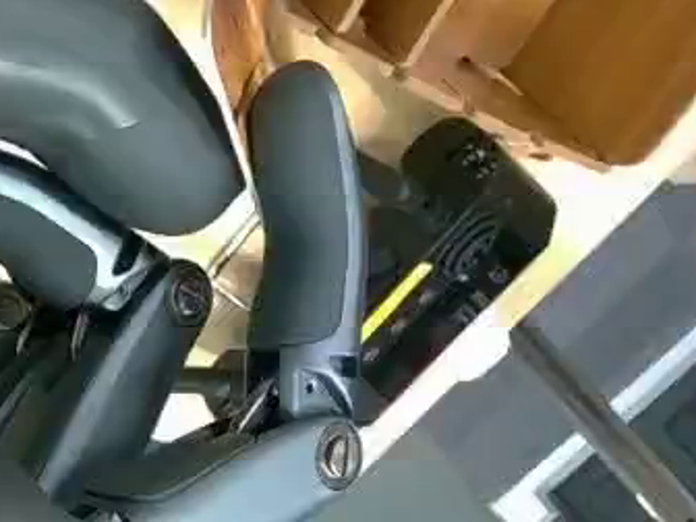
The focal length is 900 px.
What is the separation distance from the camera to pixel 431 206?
16.01 inches

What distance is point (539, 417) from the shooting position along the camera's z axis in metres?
3.16

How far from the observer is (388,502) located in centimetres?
115.2

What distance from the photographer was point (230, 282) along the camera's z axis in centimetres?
42.9

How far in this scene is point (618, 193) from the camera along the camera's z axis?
24.06 inches

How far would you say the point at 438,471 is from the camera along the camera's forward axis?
114.3cm

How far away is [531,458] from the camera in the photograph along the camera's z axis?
132.27 inches

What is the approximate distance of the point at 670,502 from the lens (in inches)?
51.07

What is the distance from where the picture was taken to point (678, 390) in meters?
3.68
